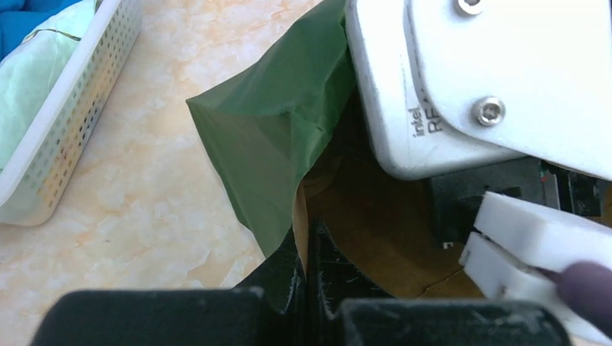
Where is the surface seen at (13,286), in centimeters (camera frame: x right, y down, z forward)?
(-25.2, 9.7, 30.7)

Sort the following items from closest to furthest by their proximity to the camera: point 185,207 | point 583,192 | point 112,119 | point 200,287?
point 583,192
point 200,287
point 185,207
point 112,119

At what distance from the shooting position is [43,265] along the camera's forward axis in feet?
1.038

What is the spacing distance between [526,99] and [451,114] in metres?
0.014

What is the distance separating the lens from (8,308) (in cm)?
29.8

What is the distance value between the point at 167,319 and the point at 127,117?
41.3 cm

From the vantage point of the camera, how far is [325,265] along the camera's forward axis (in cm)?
9.6

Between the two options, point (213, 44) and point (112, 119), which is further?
point (213, 44)

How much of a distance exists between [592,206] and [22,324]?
1.272ft

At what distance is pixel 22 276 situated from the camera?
1.021 feet

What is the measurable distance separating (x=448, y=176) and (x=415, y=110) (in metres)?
0.015

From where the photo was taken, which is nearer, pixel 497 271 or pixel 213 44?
pixel 497 271

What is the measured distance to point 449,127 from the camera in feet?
0.222

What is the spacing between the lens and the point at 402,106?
6.9 centimetres

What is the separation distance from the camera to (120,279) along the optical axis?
31.4cm

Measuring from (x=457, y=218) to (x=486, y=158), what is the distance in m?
0.014

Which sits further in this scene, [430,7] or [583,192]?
[583,192]

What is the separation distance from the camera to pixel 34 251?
1.055ft

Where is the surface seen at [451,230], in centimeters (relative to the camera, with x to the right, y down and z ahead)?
(3.1, 1.2, 7.5)

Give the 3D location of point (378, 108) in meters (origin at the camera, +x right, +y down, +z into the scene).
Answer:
(0.014, -0.012, 0.070)

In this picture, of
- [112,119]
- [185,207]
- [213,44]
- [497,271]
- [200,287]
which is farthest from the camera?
[213,44]

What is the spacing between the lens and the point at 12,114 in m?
0.260
